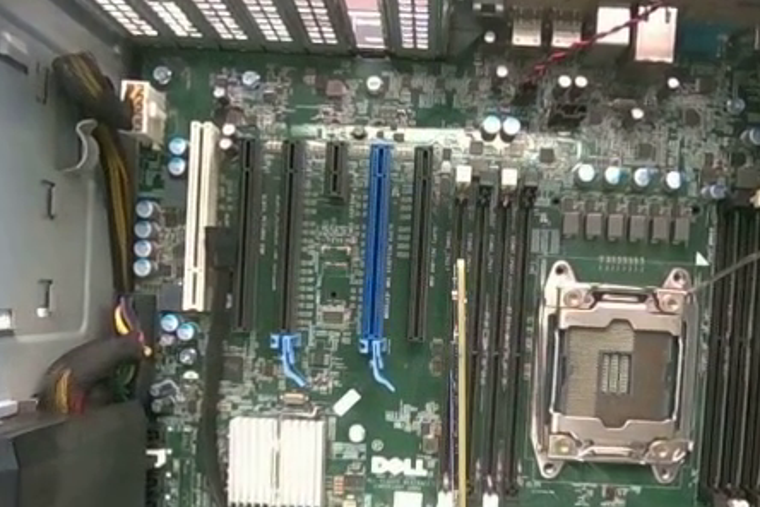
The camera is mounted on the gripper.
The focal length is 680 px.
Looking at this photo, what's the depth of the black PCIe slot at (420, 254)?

That's 12.5 inches.

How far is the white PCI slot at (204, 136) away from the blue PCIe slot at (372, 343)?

4.7 inches

